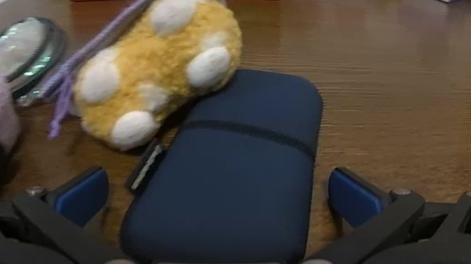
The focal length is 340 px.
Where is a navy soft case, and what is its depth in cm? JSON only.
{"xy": [230, 191], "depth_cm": 11.5}
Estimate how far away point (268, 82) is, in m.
0.195
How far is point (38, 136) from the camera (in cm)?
20.1
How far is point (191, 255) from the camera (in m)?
0.097
